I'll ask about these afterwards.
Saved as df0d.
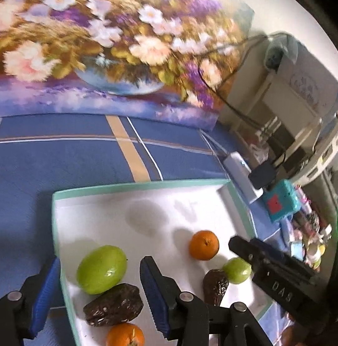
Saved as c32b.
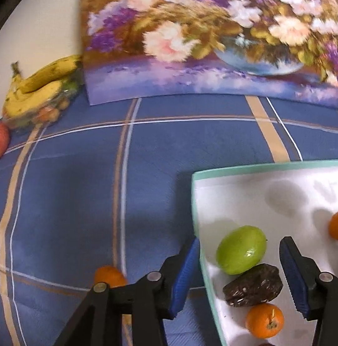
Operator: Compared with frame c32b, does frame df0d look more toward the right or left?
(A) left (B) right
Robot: (B) right
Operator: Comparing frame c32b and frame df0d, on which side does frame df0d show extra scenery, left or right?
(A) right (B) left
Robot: (A) right
